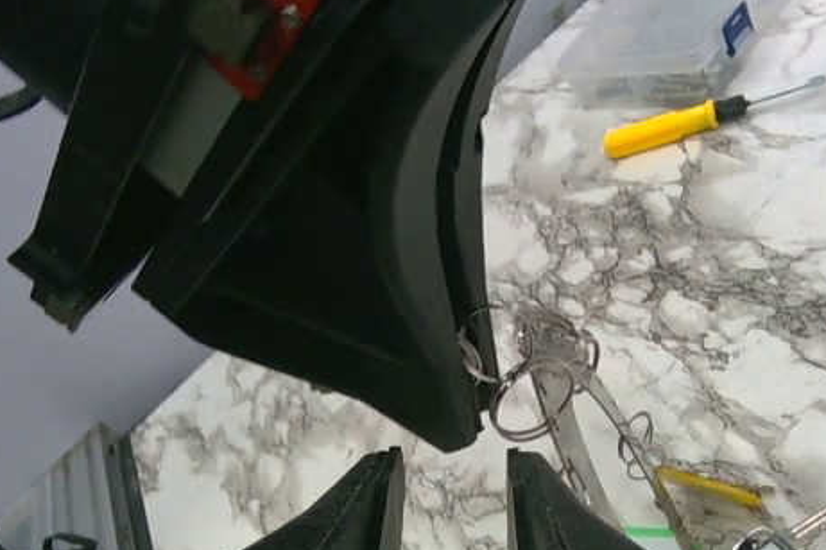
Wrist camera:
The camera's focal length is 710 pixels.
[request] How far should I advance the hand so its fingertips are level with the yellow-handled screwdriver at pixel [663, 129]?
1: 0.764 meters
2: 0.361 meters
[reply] 2
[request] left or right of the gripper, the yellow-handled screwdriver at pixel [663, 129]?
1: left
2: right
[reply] 2
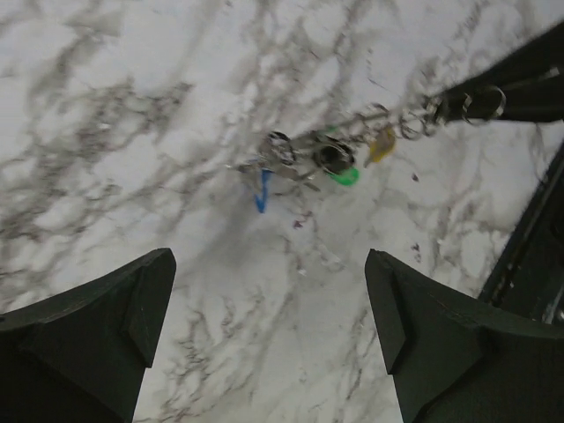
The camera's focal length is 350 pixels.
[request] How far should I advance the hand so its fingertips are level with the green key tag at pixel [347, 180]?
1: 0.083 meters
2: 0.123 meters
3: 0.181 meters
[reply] 3
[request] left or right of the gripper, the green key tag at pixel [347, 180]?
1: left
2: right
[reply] 2
